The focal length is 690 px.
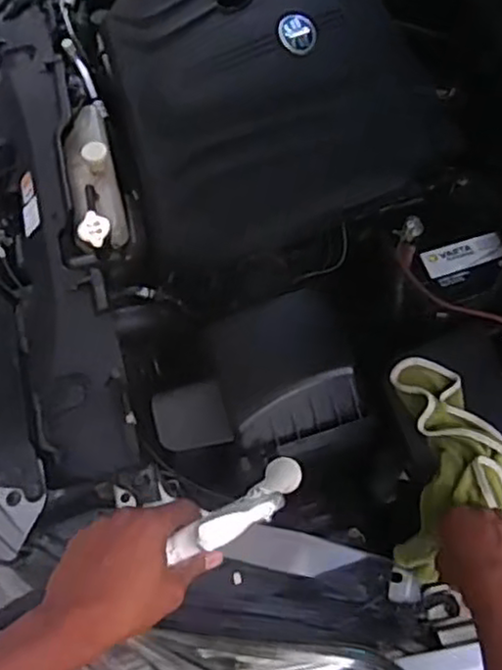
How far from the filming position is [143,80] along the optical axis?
3.482ft

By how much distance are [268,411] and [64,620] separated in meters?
0.412

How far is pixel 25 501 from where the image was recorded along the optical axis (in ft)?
2.846

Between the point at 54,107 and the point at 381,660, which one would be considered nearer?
the point at 381,660

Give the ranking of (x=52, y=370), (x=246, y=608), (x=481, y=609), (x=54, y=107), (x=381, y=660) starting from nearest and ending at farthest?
1. (x=481, y=609)
2. (x=381, y=660)
3. (x=246, y=608)
4. (x=52, y=370)
5. (x=54, y=107)

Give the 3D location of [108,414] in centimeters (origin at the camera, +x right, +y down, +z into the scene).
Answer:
(-17.3, 9.8, 86.6)

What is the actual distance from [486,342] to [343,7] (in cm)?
56.9

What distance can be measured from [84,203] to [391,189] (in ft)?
1.464

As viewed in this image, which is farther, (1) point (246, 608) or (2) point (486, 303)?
(2) point (486, 303)

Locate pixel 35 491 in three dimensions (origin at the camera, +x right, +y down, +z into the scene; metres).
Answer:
(-0.259, 0.190, 0.870)

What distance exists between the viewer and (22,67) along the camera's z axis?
1201 mm

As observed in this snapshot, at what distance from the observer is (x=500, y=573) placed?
1.717ft

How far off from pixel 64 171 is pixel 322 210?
1.315 ft

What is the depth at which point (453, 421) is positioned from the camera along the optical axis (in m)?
0.731

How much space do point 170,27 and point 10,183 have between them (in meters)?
0.351

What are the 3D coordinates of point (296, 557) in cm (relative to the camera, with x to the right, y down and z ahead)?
(5.4, 25.4, 78.7)

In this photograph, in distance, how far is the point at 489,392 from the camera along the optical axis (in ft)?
2.522

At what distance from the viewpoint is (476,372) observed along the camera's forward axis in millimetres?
776

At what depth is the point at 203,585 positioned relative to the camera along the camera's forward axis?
0.767 m

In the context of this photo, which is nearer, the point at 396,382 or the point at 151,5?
the point at 396,382

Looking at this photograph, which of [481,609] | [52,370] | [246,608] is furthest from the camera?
[52,370]

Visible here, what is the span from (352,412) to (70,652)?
46.0 centimetres

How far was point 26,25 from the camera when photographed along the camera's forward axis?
124.1 cm
